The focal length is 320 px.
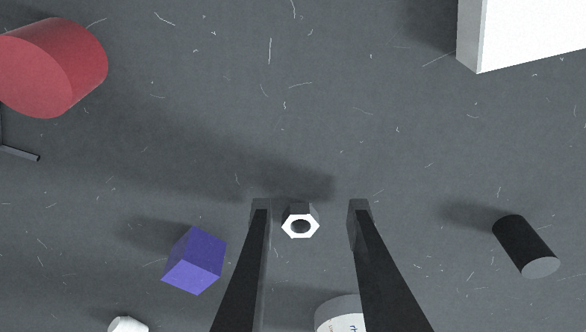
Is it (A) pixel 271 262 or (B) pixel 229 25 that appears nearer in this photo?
(B) pixel 229 25

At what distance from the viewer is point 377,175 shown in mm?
175

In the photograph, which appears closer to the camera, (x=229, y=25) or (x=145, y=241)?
(x=229, y=25)

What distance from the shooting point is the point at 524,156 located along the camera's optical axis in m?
0.169

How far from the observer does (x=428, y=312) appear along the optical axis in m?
0.261

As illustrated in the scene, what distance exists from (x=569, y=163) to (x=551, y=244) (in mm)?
70

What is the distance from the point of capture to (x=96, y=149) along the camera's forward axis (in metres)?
0.163

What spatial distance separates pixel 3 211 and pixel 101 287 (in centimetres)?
8.4

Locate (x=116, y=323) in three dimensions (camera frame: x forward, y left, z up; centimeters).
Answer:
(24.7, 13.7, -12.2)

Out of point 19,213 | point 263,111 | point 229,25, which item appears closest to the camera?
point 229,25

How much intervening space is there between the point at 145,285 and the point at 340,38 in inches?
8.51

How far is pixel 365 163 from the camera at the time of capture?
0.559ft

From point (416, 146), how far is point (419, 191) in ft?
0.106

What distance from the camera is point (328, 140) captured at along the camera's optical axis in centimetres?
16.2

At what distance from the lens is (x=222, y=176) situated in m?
0.174

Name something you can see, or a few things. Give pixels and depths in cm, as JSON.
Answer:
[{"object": "cap", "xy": [525, 247], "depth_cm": 17.7}, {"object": "plug", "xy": [129, 330], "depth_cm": 24.6}, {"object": "cube", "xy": [195, 261], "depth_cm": 18.2}, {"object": "block", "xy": [522, 22], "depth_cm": 11.0}, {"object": "nut", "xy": [300, 226], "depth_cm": 19.3}, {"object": "cylinder", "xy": [42, 66], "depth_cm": 10.9}]

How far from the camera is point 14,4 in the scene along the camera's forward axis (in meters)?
0.123

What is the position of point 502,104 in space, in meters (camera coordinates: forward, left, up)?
(0.151, -0.100, 0.030)
